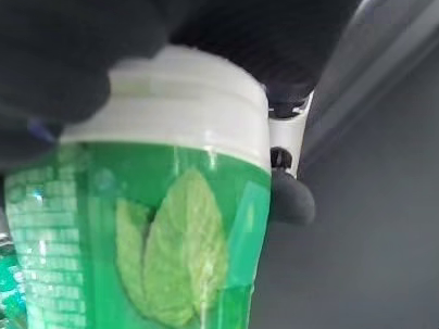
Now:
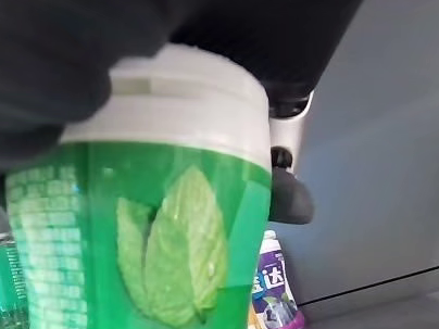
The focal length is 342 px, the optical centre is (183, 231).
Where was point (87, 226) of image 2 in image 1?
moved
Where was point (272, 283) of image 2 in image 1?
hidden
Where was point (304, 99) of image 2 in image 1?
on the gripper
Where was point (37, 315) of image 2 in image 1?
on the gripper
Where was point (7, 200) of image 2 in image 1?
on the gripper
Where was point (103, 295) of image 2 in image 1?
moved
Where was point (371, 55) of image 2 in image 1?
hidden
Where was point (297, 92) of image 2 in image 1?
on the gripper
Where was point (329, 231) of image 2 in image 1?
hidden
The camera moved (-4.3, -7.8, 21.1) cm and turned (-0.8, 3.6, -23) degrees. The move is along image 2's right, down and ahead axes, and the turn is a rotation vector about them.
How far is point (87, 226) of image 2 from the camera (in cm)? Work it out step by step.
In image 1: it moved, so can't triangulate
Estimated depth ≈ 6.1 cm
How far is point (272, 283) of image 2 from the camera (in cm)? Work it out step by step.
In image 1: hidden, so can't triangulate
Estimated depth ≈ 29.1 cm
